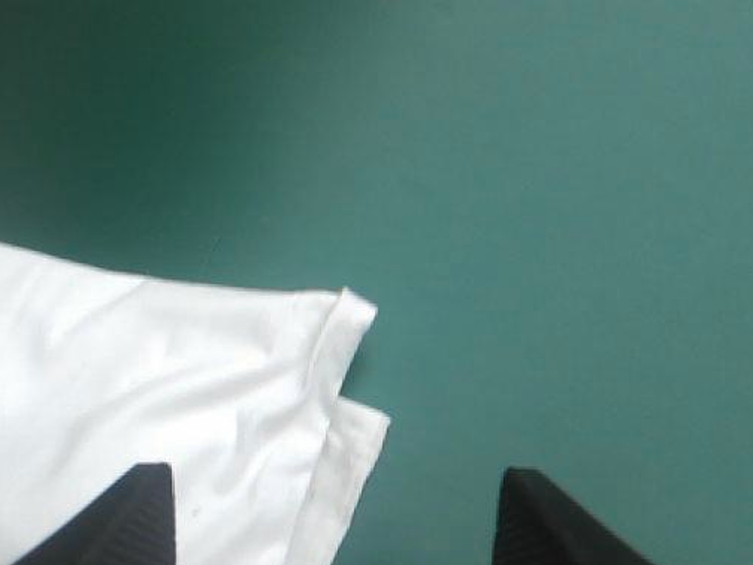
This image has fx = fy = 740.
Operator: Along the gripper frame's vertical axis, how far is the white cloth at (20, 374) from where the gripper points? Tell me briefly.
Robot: You'd move 56 millimetres down.
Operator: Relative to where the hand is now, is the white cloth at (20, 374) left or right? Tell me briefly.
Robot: The answer is left.
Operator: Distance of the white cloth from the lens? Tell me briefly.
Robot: Depth: 310 millimetres.
